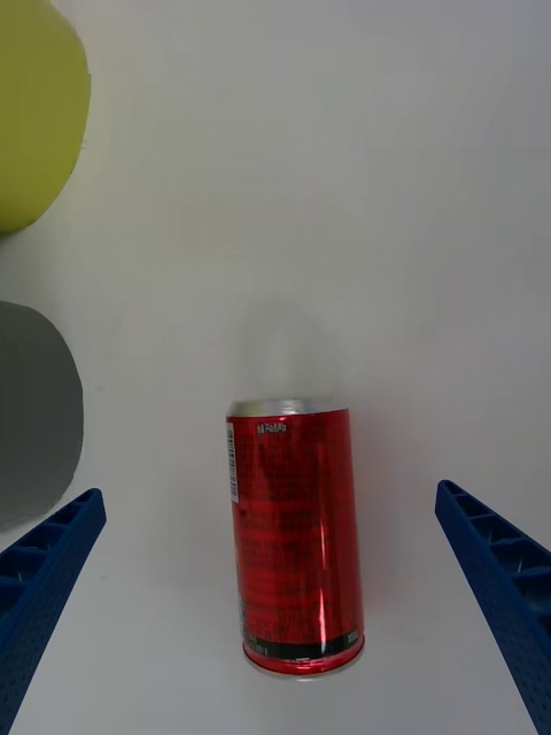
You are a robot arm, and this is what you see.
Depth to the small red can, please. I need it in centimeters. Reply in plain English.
Judging by eye, the small red can is 16.7 cm from the camera.
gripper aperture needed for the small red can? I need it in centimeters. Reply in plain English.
The real-world width of the small red can is close to 4.9 cm.
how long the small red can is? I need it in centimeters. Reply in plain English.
The physical length of the small red can comes to roughly 9.8 cm.
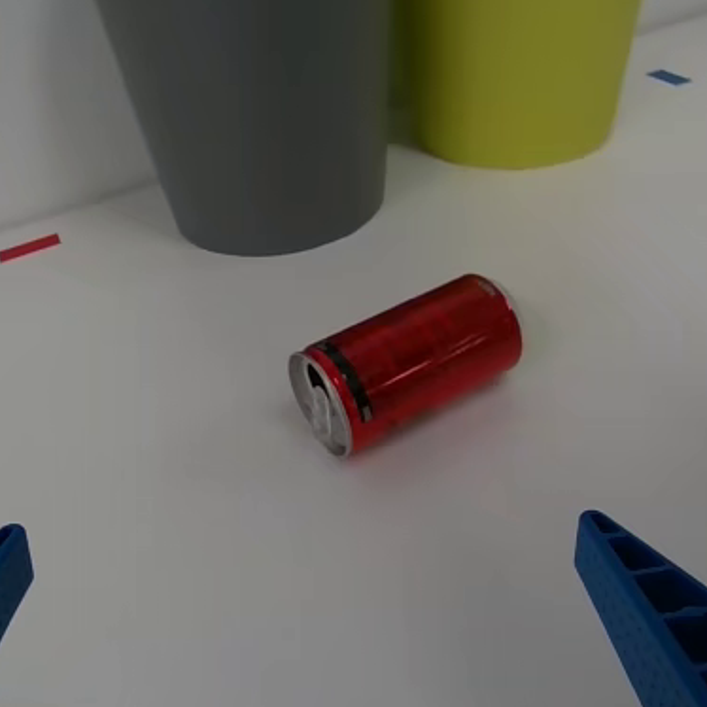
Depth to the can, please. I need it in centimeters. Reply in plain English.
Judging by eye, the can is 32.6 cm from the camera.
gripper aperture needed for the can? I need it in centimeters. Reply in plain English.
The real-world width of the can is close to 5.1 cm.
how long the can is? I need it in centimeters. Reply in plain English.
The physical length of the can comes to roughly 10.8 cm.
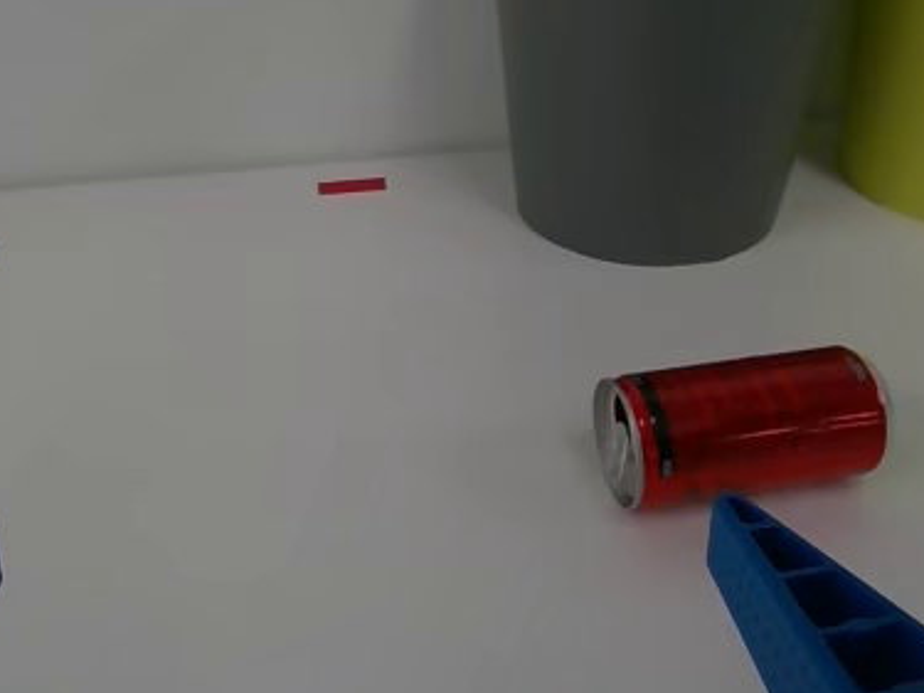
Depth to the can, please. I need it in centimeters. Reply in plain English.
Judging by eye, the can is 36.2 cm from the camera.
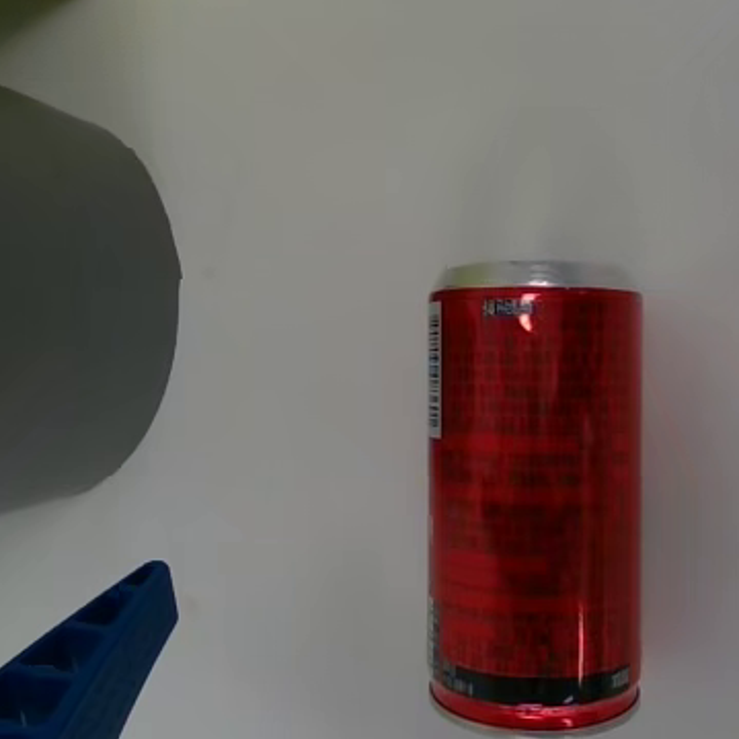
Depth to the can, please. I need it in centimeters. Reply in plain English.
Judging by eye, the can is 17.4 cm from the camera.
